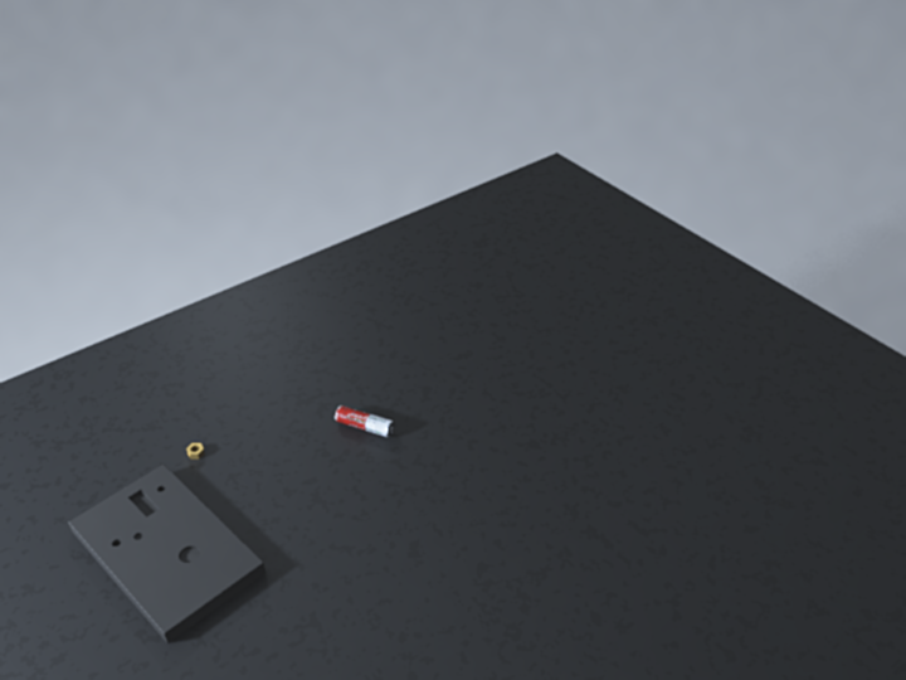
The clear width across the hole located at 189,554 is 2.0 centimeters.
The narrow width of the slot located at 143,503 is 1.6 centimeters.
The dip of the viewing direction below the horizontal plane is 40°.
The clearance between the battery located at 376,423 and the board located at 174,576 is 17.5 centimeters.
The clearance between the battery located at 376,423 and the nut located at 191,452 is 14.6 centimeters.
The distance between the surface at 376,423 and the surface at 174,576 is 26.7 centimeters.
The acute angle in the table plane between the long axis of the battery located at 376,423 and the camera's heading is 65°.
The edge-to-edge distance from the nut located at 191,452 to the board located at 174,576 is 3.0 centimeters.
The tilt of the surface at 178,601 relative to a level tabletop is 0°.
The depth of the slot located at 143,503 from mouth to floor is 0.7 centimeters.
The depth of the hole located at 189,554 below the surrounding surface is 0.4 centimeters.
